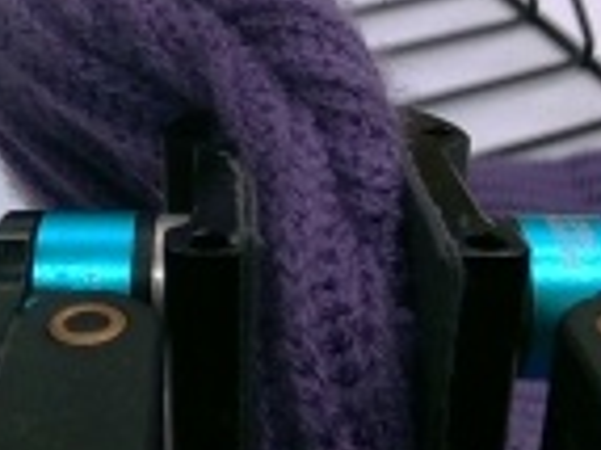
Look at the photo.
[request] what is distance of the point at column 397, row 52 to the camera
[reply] roughly 327 mm
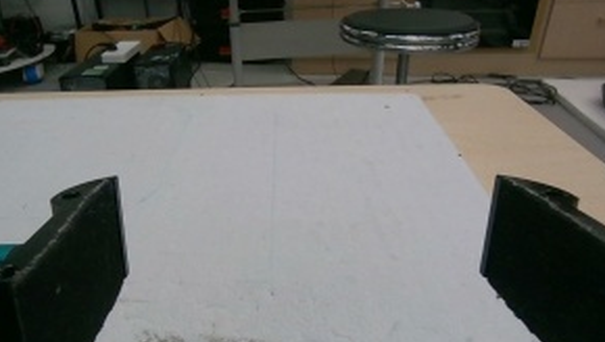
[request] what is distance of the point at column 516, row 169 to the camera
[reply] roughly 333 mm
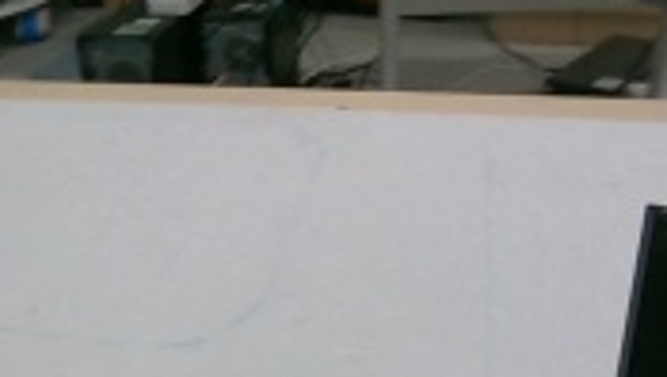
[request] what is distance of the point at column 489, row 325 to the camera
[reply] roughly 261 mm
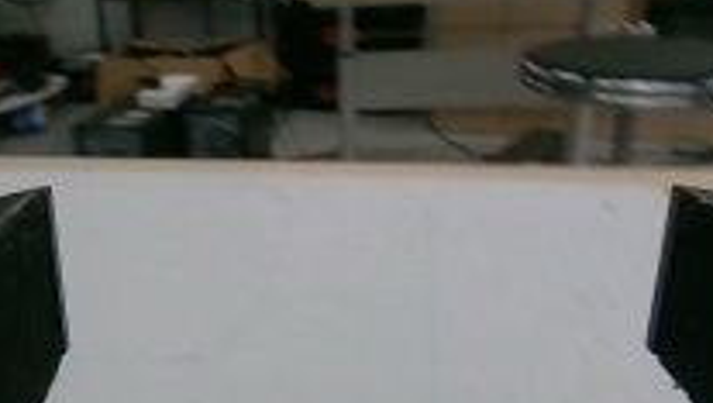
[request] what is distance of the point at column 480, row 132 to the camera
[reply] roughly 2710 mm
